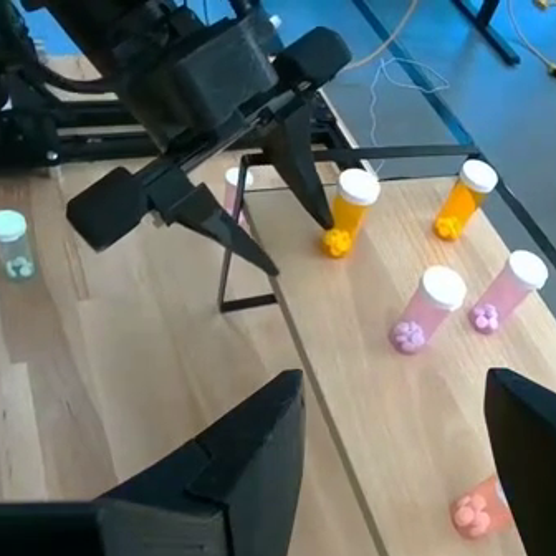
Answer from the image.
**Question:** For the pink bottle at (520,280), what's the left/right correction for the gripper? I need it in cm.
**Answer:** About 9.2 cm right.

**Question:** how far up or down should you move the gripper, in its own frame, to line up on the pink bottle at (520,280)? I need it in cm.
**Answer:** The TCP, moving up or down in the gripper frame to center on the pink bottle at (520,280), needs to go 5.0 cm down.

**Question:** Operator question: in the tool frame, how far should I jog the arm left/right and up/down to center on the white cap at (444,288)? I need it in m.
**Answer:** To center the white cap at (444,288) on the tool axis, the gripper moves 0.040 m right and 0.045 m down.

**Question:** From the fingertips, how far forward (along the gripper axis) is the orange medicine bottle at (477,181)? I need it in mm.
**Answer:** 281 mm.

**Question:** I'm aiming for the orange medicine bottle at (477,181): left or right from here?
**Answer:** That's right.

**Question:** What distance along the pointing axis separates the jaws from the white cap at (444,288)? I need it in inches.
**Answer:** About 7.3 in, forward only.

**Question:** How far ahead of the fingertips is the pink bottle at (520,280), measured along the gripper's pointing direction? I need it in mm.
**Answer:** Roughly 215 mm.

